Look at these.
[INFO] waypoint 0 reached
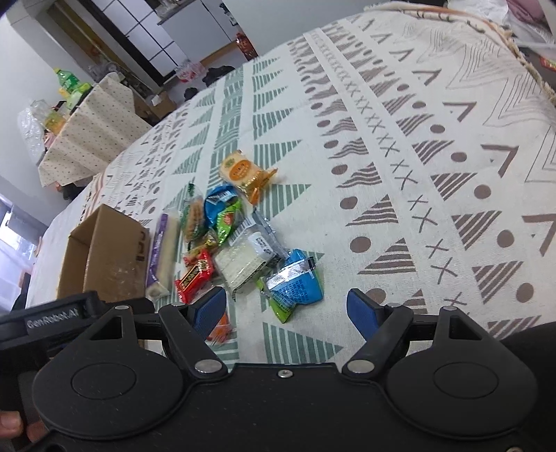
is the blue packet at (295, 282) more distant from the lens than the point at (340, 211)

No

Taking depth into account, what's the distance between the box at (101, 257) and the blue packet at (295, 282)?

25.1 centimeters

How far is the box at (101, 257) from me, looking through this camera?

26.9 centimeters

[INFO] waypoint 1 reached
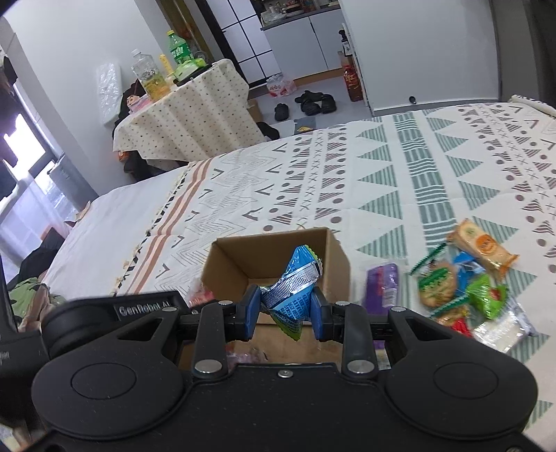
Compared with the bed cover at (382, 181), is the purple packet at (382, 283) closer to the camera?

Yes

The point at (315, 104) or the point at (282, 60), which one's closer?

The point at (315, 104)

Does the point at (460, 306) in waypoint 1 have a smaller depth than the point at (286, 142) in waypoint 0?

Yes

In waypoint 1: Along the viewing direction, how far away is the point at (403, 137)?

49.7 centimeters

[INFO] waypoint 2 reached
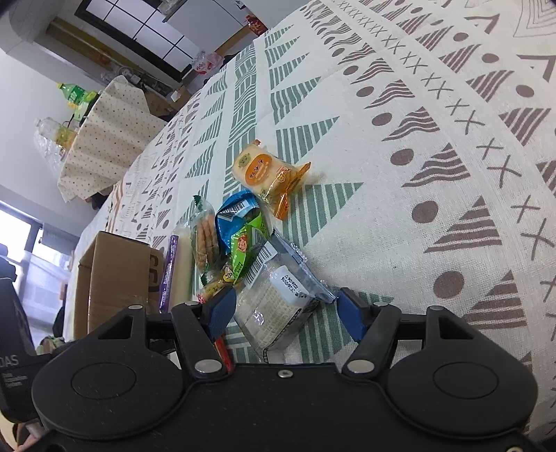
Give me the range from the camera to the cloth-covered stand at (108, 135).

76.1 centimeters

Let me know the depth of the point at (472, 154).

12.6 centimeters

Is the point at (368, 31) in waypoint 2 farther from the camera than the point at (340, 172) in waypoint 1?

No

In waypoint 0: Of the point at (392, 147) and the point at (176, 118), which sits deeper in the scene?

The point at (176, 118)

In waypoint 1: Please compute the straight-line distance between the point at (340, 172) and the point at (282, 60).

243.7 centimeters

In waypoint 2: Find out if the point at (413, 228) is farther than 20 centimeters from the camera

No

